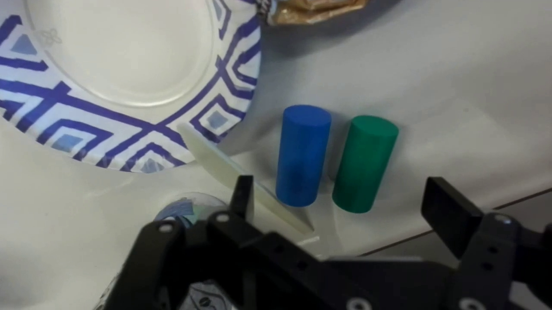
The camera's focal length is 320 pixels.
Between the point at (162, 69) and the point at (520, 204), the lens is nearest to the point at (162, 69).
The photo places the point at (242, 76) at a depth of 15.7 centimeters.
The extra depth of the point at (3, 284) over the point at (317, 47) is 12.8 centimeters.
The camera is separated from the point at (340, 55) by 18.5 centimeters.
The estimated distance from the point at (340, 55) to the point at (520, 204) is 18.5 centimeters.
